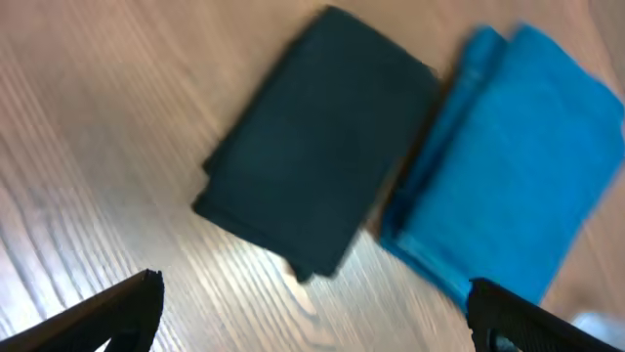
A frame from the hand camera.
**Question:** Hey, how wide's the folded black cloth?
A. 5.6 inches
B. 2.4 inches
C. 1.6 inches
D. 3.7 inches
**Answer:** A

**Question:** How long does the folded black cloth measure from end to end?
A. 16.3 inches
B. 5.1 inches
C. 9.1 inches
D. 2.8 inches
**Answer:** C

**Question:** At what distance from the camera does the folded black cloth appear?
A. 33.3 inches
B. 16.1 inches
C. 23.2 inches
D. 11.2 inches
**Answer:** D

